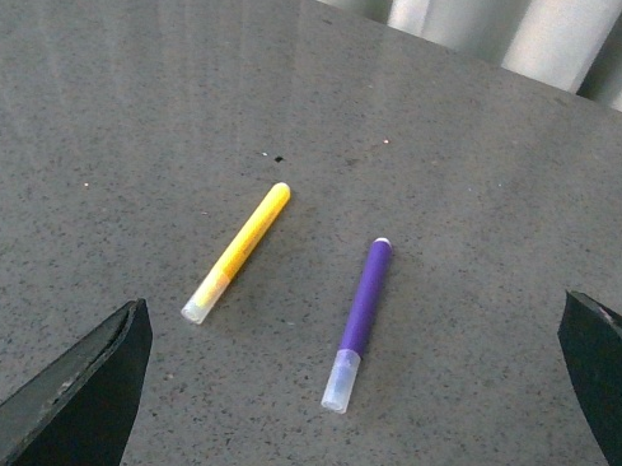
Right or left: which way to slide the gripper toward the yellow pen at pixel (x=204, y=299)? The lateral correction needed for the yellow pen at pixel (x=204, y=299) is to the left.
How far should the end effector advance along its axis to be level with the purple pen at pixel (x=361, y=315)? The remaining forward travel before the fingers are even with the purple pen at pixel (x=361, y=315) is 18.1 cm.
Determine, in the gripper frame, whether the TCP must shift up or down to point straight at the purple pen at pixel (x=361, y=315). For pointing at the purple pen at pixel (x=361, y=315), the required vertical shift in the tool frame is down.
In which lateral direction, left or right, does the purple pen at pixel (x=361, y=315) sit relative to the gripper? The lateral correction needed for the purple pen at pixel (x=361, y=315) is to the right.
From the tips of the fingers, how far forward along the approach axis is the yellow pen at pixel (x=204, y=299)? The yellow pen at pixel (x=204, y=299) lies ahead of the gripper tips, along the gripper axis, by 18.1 cm.
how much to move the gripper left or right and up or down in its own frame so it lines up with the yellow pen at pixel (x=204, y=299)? In gripper coordinates, pointing the fingers straight at the yellow pen at pixel (x=204, y=299) calls for a shift of 7.2 cm to the left and 14.9 cm down.
